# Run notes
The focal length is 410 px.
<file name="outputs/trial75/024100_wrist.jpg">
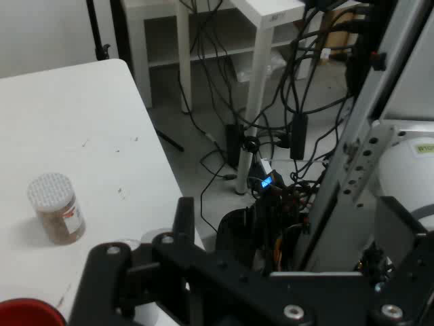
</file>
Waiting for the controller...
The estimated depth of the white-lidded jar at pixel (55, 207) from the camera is sixty-two centimetres.
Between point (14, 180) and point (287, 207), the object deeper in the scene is point (287, 207).
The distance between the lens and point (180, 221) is sixteen centimetres.
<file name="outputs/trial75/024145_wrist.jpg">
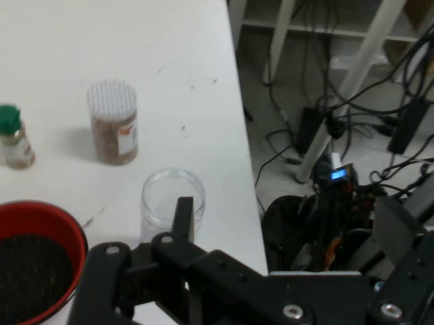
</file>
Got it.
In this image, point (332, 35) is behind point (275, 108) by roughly twenty-six centimetres.
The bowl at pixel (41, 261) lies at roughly forty-nine centimetres from the camera.
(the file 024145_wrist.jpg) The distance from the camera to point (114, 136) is fifty-six centimetres.
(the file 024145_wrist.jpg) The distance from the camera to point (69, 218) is forty-nine centimetres.
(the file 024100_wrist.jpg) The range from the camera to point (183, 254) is thirteen centimetres.
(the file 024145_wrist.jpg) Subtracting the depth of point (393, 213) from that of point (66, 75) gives fifty-five centimetres.
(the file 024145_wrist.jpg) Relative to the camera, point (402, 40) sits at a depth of one hundred sixty-one centimetres.
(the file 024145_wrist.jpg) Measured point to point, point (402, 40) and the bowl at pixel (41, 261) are one hundred fifty-seven centimetres apart.
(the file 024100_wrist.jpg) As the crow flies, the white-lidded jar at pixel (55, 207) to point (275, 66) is one hundred forty-six centimetres.
